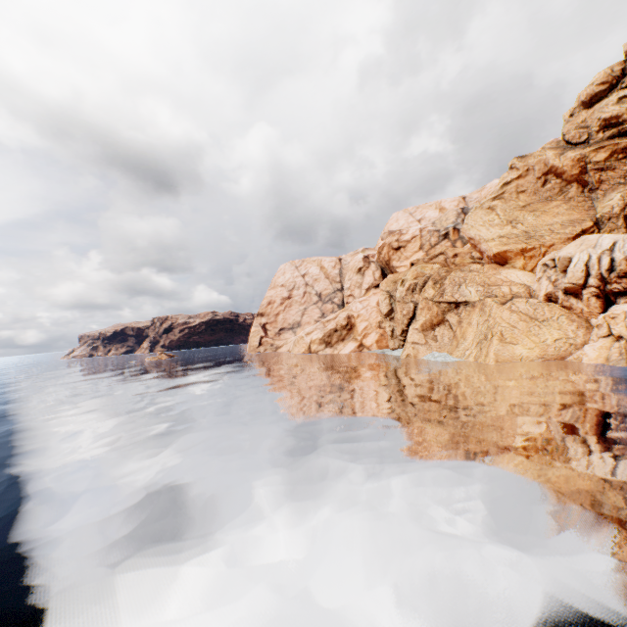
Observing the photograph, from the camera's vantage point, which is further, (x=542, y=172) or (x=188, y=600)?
(x=542, y=172)

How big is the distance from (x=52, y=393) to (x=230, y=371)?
23891mm

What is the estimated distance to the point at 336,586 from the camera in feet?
25.1

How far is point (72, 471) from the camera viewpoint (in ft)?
52.1

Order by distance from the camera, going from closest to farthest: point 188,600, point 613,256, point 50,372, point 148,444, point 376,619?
point 376,619 < point 188,600 < point 148,444 < point 613,256 < point 50,372

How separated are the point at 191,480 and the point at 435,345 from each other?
39178 mm

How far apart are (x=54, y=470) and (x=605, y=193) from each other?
57.1 m

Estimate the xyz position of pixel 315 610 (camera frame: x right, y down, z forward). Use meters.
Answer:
(0.06, 6.68, 7.04)

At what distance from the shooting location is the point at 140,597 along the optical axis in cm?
783

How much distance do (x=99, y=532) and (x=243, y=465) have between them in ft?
19.0

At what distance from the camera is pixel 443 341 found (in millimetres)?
45219

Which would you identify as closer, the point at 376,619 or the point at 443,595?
the point at 376,619

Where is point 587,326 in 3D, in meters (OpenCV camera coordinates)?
(31.55, 1.52, 36.12)

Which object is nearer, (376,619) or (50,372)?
(376,619)

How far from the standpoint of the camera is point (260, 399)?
28422 mm

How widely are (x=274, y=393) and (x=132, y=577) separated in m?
21.8

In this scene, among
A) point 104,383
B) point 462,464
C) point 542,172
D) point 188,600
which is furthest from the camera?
point 104,383

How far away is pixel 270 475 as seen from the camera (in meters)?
13.6

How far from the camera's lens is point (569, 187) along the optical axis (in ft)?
135

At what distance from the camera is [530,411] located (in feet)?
61.3

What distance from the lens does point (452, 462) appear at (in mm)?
13242

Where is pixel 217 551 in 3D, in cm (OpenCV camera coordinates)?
(-282, 700, 924)

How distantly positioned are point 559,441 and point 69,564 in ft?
63.2
